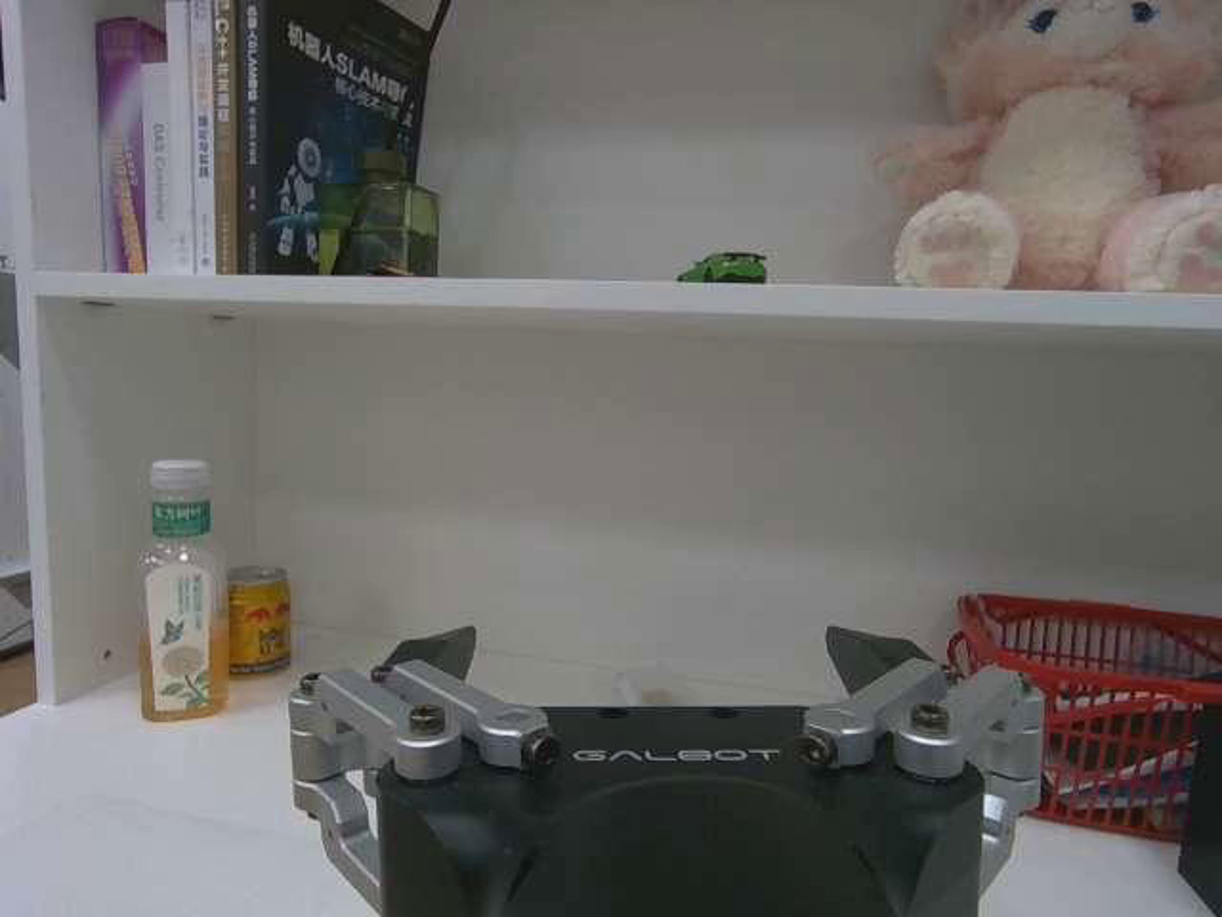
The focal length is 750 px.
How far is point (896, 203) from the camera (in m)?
0.636
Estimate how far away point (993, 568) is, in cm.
65.2
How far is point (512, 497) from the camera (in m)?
0.751
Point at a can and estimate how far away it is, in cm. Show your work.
Pixel: (258, 616)
Edges: (259, 566), (259, 671)
Size in the image = 671 - 566 = 105 px
Physical size: about 9.5 cm
Distance from the camera = focal length * physical size / size in the image = 750 * 9.5 / 105 = 67.9 cm
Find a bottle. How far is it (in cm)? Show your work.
Pixel: (184, 593)
Edges: (182, 459), (185, 719)
Size in the image = sqrt((185 - 182)^2 + (719 - 459)^2) = 260 px
Physical size: about 20.7 cm
Distance from the camera = focal length * physical size / size in the image = 750 * 20.7 / 260 = 59.7 cm
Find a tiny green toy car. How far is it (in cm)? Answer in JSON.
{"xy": [722, 270], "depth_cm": 46.8}
